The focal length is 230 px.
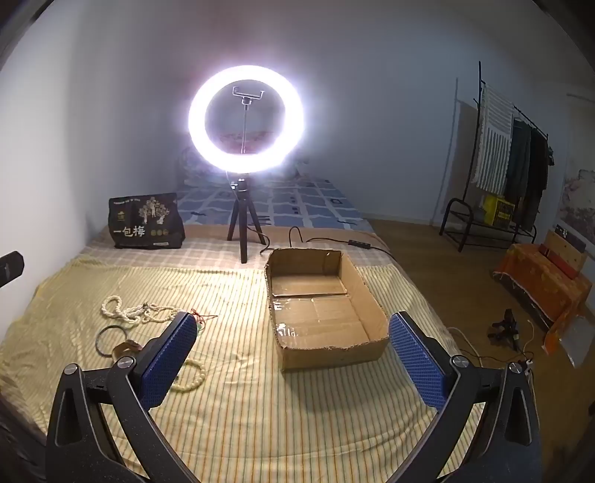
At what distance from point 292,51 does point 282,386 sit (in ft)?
6.495

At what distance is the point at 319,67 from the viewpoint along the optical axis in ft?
4.462

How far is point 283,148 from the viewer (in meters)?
0.499

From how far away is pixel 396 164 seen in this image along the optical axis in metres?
1.739

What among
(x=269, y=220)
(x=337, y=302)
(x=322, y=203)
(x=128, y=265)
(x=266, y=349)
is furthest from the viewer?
(x=322, y=203)

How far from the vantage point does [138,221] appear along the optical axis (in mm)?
537

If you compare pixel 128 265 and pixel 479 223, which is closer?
pixel 128 265

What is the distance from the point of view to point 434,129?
61.55 inches

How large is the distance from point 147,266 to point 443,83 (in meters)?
2.470

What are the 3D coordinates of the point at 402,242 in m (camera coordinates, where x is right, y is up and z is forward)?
(0.827, 0.033, 1.582)

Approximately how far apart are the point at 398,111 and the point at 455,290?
1457mm

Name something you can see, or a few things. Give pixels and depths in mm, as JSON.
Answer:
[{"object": "open cardboard box", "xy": [368, 298], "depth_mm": 383}]

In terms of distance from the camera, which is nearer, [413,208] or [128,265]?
[128,265]

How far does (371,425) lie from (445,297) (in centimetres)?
107.5

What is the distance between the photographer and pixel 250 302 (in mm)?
427

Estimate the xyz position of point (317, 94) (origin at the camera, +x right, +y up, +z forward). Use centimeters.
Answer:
(19.1, 117.6, 147.3)

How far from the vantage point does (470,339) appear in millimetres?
731

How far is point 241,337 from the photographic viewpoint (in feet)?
1.140
